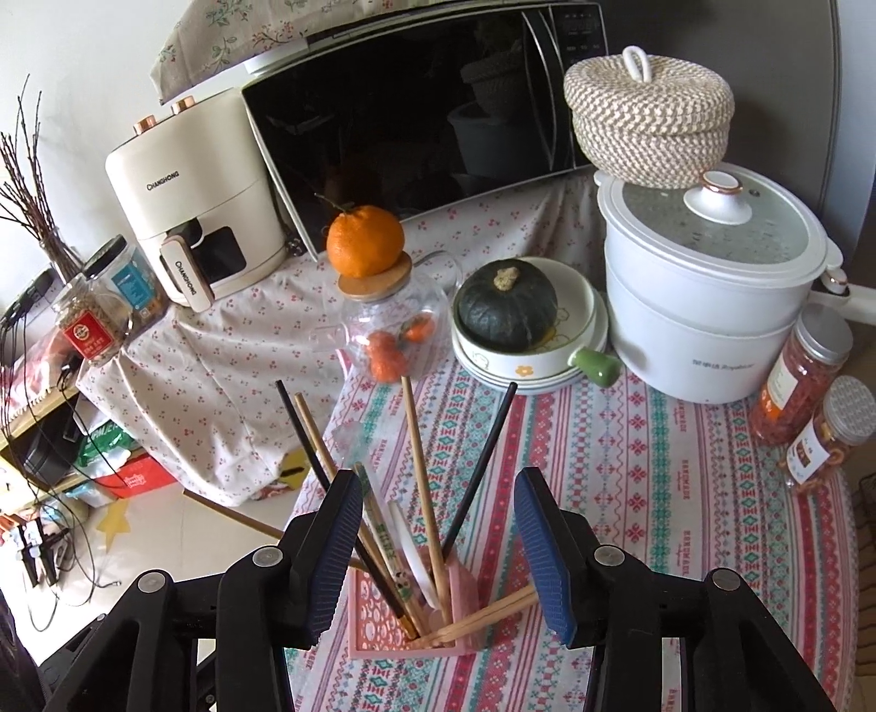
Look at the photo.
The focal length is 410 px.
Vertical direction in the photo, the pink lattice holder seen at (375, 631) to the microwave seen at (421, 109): up.
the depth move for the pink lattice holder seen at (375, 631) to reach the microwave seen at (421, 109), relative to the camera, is farther
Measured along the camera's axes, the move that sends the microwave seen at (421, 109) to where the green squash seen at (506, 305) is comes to 8.7 cm right, 24.7 cm down and 2.6 cm back.
